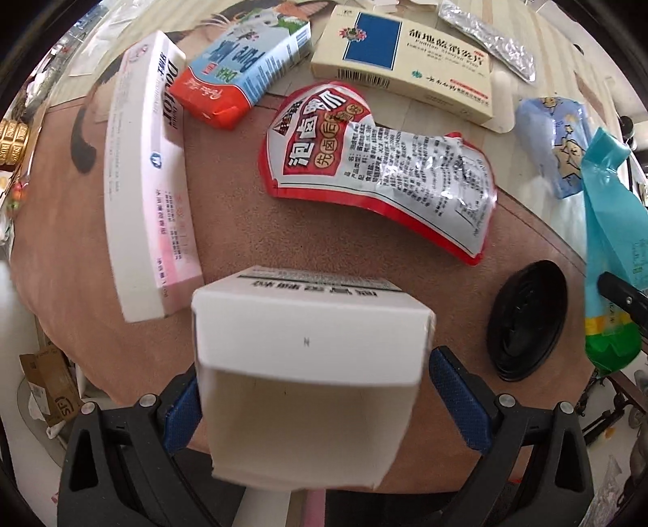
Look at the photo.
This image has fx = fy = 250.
<question>Tell which is farther away: pixel (506, 372) or pixel (409, 71).</question>
<answer>Pixel (506, 372).</answer>
<question>What is the Euclidean distance between pixel (206, 444) and pixel (440, 93)? A rough figure will do. Don't use digits.</question>
<answer>Three hundred ten millimetres.</answer>
<question>Which is nearest the camera out of pixel (530, 204) and pixel (206, 444)?</question>
<answer>Pixel (530, 204).</answer>
